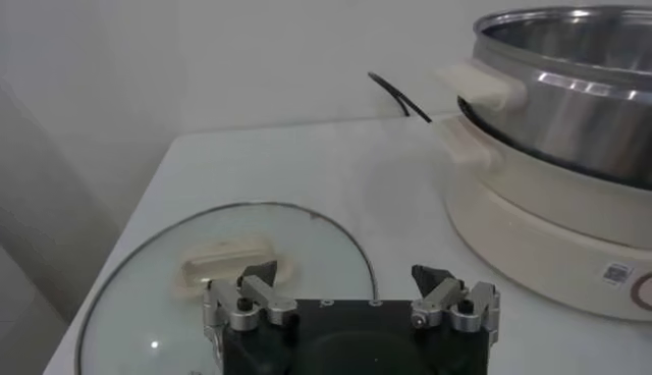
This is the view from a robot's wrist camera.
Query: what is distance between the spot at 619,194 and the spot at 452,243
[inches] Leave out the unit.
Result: 7.2
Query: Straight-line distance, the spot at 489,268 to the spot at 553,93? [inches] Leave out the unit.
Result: 7.9
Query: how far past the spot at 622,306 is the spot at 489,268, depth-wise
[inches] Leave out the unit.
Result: 3.0
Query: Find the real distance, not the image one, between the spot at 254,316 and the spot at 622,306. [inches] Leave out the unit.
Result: 13.2
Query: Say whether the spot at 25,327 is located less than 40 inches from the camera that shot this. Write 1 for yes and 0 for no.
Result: 1
